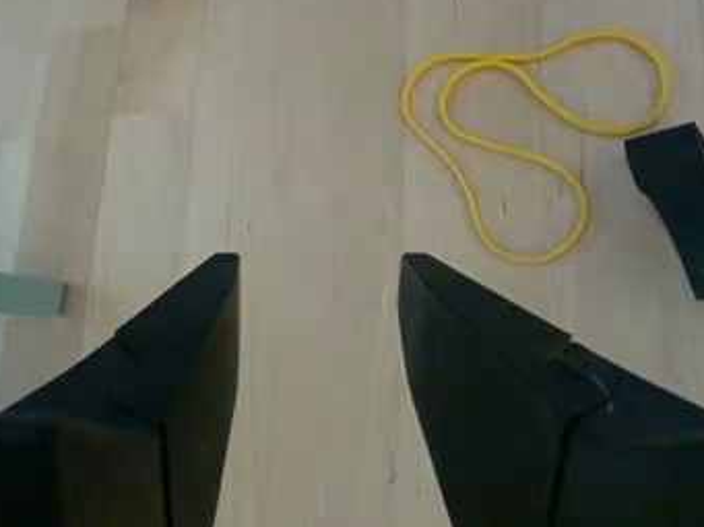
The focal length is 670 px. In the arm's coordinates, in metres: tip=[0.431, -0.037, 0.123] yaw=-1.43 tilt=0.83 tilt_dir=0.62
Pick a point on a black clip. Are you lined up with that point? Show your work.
Black clip: at (702, 209)
Where the gripper would land if lowered vertically: (468, 351)
Gap right in the image ≈ 0.070 m
Gap up in the image ≈ 0.032 m
Image right, in the arm's axes = (cos(yaw), sin(yaw)) = (cos(-1.43), sin(-1.43)) = (0.140, -0.990)
Image up, in the arm's axes = (-sin(yaw), cos(yaw)) = (0.990, 0.140)
Move = gap right · image right + gap up · image up = 0.070 · (0.140, -0.990) + 0.032 · (0.990, 0.140) = (0.041, -0.065) m
Goal = tip + move = (0.431, -0.037) + (0.041, -0.065) = (0.472, -0.102) m
Length of the move = √(0.041² + (-0.065)²) = 0.077 m
Lined up (within 0.02 m)? 0.077 ≥ 0.02, so no
